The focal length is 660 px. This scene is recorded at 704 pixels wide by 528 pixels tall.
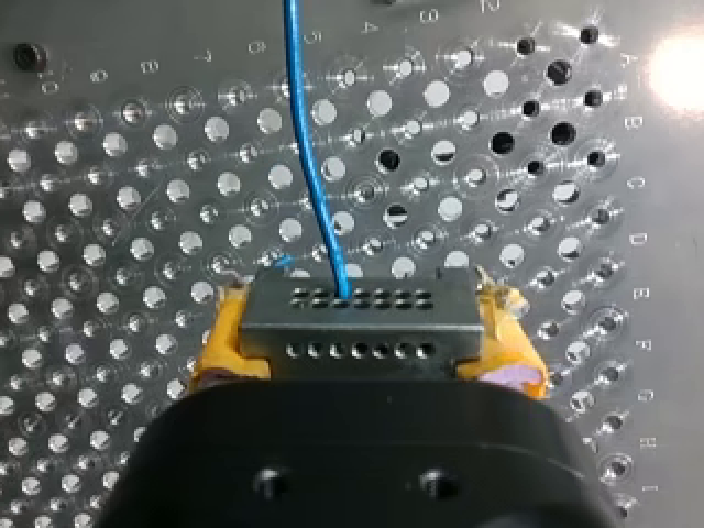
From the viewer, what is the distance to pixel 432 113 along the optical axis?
230 millimetres

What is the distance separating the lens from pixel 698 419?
0.247m

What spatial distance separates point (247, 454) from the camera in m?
0.079

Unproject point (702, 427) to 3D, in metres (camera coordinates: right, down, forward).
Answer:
(0.133, 0.062, 0.248)

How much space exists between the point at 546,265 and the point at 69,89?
18.7 cm

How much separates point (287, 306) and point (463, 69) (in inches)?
5.44

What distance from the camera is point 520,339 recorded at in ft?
0.398

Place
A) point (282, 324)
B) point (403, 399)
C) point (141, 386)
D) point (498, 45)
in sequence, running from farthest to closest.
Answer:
point (141, 386) > point (498, 45) > point (282, 324) > point (403, 399)

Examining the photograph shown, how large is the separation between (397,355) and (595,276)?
5.78 inches

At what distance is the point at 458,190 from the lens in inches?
9.31

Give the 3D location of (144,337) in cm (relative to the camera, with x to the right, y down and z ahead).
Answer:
(-8.5, 3.0, 27.0)

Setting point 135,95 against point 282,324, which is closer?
point 282,324

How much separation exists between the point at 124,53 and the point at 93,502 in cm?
19.3

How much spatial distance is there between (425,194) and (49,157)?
0.144 meters

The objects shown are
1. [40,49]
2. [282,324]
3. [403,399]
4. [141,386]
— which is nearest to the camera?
[403,399]

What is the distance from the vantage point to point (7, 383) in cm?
28.6

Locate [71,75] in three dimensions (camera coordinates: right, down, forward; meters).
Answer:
(-0.103, -0.069, 0.244)

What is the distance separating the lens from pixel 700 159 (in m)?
0.222

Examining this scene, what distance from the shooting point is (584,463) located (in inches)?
3.26

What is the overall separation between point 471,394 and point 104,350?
0.221 meters

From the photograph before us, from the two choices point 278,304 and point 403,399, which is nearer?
point 403,399

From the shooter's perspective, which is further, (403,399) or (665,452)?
(665,452)

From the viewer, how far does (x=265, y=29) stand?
0.756ft
